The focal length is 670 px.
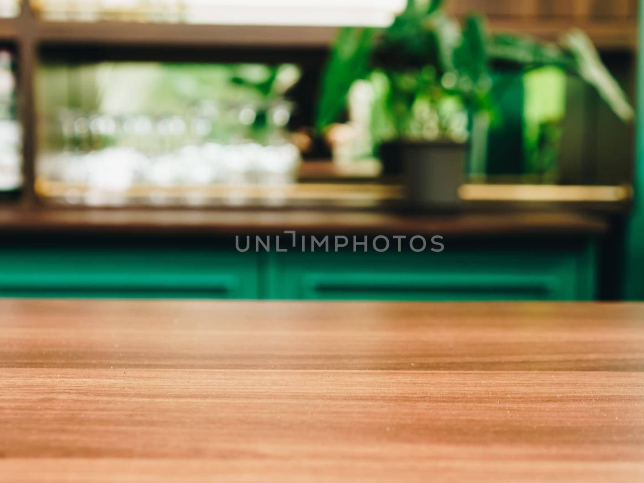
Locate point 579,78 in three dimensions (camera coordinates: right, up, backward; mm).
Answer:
(693, 440, -1781)

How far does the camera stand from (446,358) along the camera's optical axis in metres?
0.40

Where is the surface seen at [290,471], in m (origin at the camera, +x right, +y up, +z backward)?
(-0.01, -0.08, -0.24)

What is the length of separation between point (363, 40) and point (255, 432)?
125 cm

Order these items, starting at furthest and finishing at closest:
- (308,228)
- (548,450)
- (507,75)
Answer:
(507,75), (308,228), (548,450)

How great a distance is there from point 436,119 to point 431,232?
1.56ft

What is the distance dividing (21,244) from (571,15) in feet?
4.61

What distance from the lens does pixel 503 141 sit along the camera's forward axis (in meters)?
1.92

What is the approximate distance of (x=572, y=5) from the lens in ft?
5.42

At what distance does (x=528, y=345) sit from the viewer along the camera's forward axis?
429 millimetres

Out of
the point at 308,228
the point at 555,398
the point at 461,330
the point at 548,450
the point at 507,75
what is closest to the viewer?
the point at 548,450

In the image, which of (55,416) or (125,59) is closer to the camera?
(55,416)

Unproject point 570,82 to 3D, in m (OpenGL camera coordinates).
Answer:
(0.71, 0.46, -1.90)

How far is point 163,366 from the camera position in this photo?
38cm

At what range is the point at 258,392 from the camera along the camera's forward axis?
329 millimetres

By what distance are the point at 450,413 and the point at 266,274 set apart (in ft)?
3.72

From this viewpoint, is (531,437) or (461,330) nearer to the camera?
(531,437)

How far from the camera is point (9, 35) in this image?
1.63 m

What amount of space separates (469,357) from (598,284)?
4.78ft

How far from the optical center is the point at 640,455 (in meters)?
0.25

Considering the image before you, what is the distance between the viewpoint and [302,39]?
5.33 feet

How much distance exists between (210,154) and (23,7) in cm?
56

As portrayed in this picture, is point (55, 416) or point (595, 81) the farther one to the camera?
point (595, 81)
